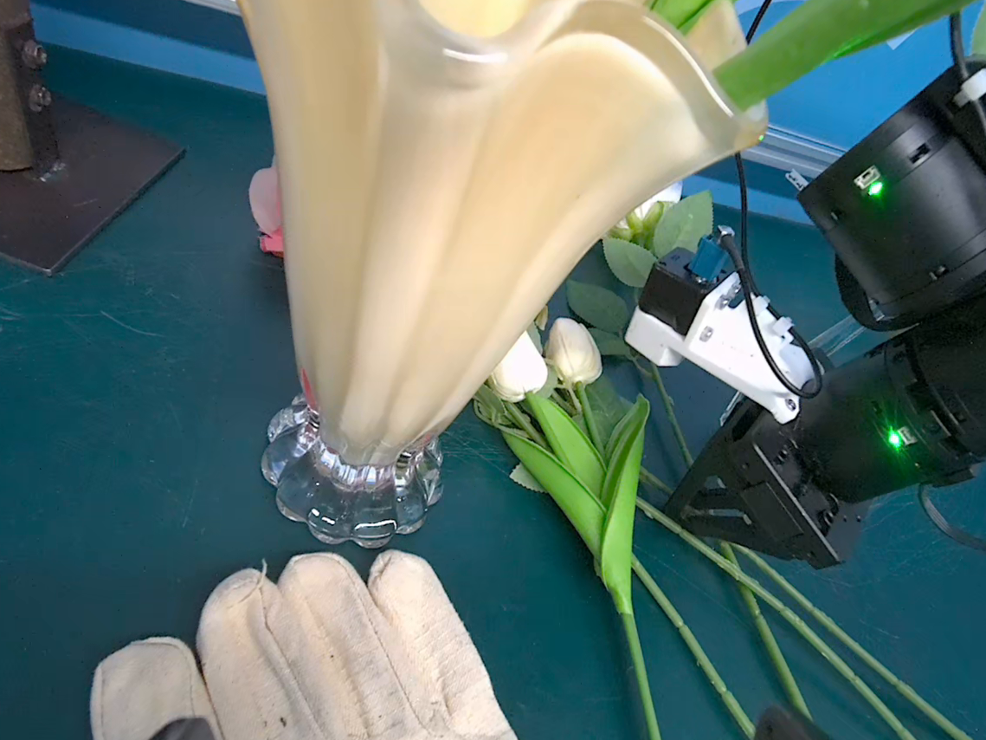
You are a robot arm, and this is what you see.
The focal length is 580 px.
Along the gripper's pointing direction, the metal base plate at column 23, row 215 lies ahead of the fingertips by 24.9 cm.
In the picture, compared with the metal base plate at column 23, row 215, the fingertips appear lower.
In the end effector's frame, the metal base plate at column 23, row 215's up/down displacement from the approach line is 2.3 cm up.
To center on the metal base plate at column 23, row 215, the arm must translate left.
